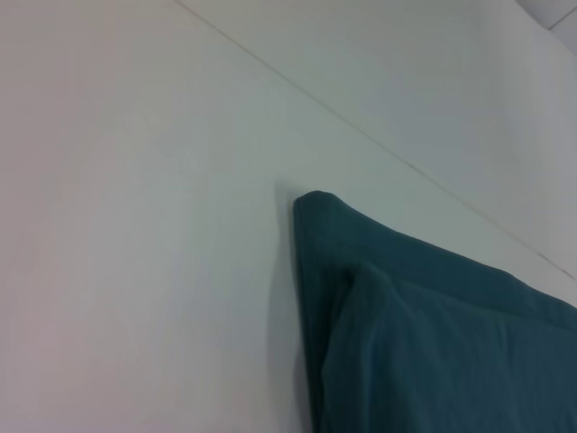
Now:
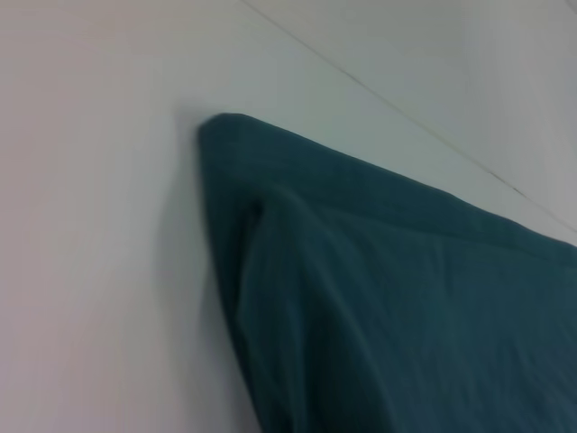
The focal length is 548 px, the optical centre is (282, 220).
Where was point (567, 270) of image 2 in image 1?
out of view
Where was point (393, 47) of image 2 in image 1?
[456, 147]
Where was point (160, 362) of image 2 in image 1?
out of view
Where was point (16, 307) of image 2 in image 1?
[185, 383]
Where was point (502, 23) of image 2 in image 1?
[550, 118]
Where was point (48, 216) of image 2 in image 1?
[203, 307]
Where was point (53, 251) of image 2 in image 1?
[208, 336]
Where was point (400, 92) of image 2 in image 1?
[464, 189]
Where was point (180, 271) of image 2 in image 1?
[298, 355]
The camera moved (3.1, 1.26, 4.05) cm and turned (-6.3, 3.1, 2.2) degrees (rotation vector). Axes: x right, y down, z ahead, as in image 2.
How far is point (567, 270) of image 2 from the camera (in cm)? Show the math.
In image 1: out of view, so can't triangulate
Depth ≈ 40.8 cm
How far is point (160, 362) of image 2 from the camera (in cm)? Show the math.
In image 1: out of view, so can't triangulate
Depth ≈ 17.3 cm
